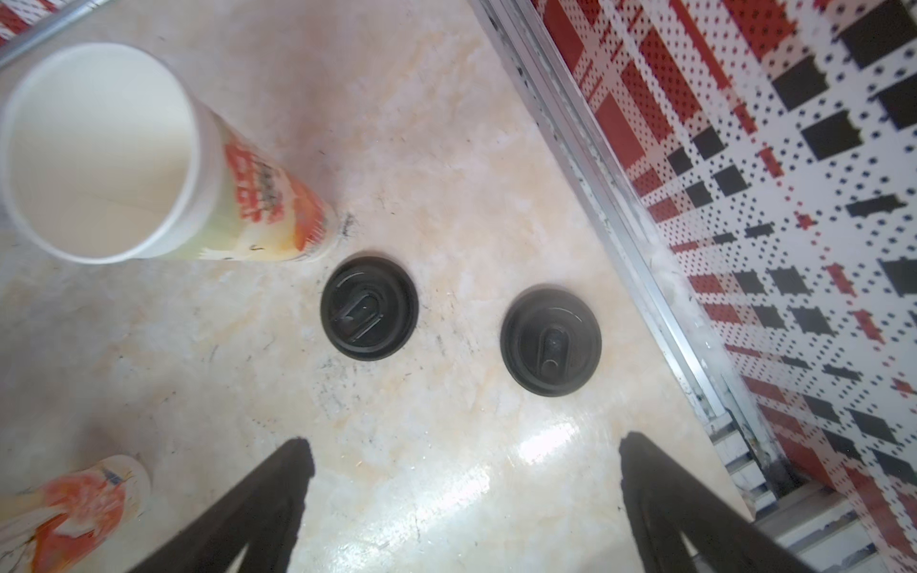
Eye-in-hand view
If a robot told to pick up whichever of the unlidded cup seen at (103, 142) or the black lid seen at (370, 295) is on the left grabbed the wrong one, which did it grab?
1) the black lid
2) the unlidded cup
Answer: 1
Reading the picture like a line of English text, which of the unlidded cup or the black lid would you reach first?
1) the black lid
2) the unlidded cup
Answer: 2
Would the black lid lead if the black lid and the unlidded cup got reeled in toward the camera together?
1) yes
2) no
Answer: 2
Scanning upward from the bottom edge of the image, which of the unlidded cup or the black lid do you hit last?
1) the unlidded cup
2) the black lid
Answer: 1
